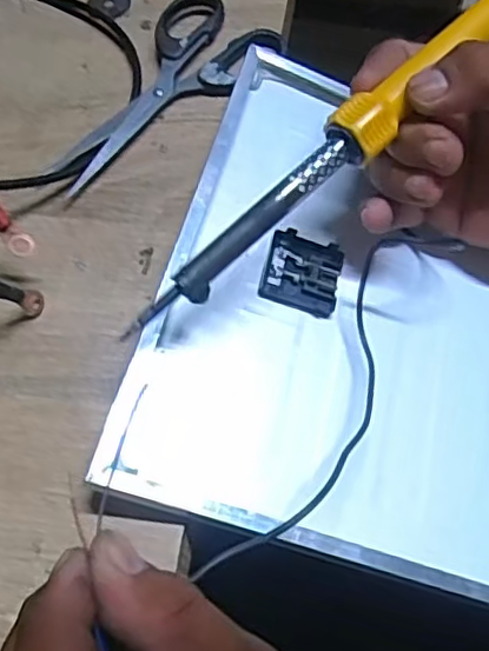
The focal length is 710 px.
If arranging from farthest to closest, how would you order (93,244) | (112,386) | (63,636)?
(93,244) → (112,386) → (63,636)

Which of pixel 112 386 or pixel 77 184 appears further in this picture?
pixel 77 184

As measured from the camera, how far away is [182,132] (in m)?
0.368

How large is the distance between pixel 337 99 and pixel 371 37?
28.8 cm

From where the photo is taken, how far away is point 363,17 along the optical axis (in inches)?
23.69

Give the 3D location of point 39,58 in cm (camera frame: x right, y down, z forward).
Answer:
(-11.6, -15.3, 40.2)

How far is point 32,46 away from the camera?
1.333 ft

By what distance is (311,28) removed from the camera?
2.044 ft

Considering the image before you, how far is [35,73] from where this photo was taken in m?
0.397

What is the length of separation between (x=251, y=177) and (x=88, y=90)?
114 mm

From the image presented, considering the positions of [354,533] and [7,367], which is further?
[7,367]

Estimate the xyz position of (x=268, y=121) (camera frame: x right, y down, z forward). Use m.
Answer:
(0.012, -0.106, 0.357)

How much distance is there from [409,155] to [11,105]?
222 millimetres

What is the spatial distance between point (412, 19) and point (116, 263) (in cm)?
40.2

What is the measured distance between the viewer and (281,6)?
409 mm

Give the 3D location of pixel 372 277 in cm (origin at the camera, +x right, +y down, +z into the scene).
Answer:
(6.3, -2.4, 34.0)

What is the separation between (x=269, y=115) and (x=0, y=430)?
0.642ft

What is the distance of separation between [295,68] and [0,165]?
160mm

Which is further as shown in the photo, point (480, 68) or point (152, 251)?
point (152, 251)

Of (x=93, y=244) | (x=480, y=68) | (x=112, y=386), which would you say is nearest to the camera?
(x=480, y=68)

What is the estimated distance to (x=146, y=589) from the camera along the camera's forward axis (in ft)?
0.682

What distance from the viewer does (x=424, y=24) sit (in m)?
0.589

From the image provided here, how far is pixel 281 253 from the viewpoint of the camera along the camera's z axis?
33.0 centimetres
